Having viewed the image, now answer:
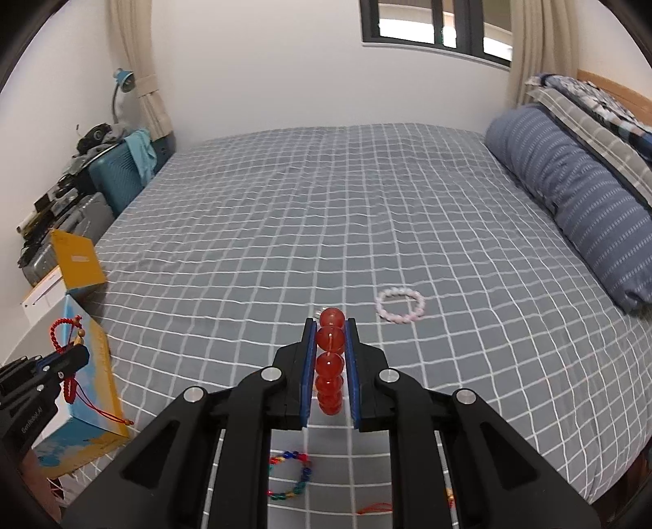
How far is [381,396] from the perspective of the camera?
0.226ft

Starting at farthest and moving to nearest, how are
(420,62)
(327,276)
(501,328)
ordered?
(420,62) → (327,276) → (501,328)

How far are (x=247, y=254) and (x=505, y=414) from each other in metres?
0.520

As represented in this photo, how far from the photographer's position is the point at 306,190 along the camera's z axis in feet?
2.227

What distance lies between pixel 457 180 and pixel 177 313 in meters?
0.825

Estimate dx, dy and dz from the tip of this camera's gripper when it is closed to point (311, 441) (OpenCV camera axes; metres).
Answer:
(-0.026, 0.164, 0.104)

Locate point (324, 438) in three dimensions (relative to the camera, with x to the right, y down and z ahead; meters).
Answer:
(-0.009, 0.197, 0.234)

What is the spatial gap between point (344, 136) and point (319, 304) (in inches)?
30.84

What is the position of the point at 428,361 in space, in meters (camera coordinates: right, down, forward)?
(0.125, 0.126, 0.293)

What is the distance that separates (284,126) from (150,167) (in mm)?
651

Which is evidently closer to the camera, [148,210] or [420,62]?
[148,210]

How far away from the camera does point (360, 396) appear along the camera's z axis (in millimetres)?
69

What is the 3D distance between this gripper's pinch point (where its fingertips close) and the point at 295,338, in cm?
22.4

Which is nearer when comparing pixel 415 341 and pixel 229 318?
pixel 415 341

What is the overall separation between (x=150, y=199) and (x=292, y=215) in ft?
2.094

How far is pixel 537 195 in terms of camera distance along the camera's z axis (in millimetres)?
590

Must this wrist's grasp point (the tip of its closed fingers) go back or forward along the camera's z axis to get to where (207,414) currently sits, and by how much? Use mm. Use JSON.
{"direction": "back", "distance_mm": 73}

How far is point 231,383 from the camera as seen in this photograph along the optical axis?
283mm

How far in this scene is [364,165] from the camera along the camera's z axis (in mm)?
776

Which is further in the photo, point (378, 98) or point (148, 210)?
point (378, 98)

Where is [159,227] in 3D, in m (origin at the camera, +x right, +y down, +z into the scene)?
(-0.511, -0.112, 0.605)

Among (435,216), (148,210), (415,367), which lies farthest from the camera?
(148,210)

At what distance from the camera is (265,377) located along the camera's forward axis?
7.2cm

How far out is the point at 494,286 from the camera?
0.381 m

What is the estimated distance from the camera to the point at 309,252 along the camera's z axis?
1.578 ft

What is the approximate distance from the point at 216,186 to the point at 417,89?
2.994 feet

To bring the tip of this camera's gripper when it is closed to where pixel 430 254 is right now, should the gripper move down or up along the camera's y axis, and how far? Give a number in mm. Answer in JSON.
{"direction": "up", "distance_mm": 58}
